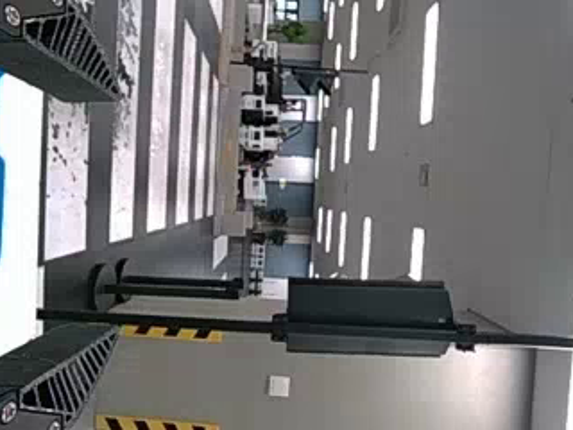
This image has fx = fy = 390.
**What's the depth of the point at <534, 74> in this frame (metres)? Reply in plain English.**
The depth of the point at <534, 74> is 2.58 meters.

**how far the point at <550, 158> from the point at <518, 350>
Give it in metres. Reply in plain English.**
A string stretched from the point at <550, 158> to the point at <518, 350> would measure 1.16 meters.

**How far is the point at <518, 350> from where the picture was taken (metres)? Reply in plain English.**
The distance between the lens and the point at <518, 350> is 2.41 meters.

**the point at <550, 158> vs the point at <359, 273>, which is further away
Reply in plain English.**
Between the point at <550, 158> and the point at <359, 273>, the greater distance from the camera belongs to the point at <359, 273>.

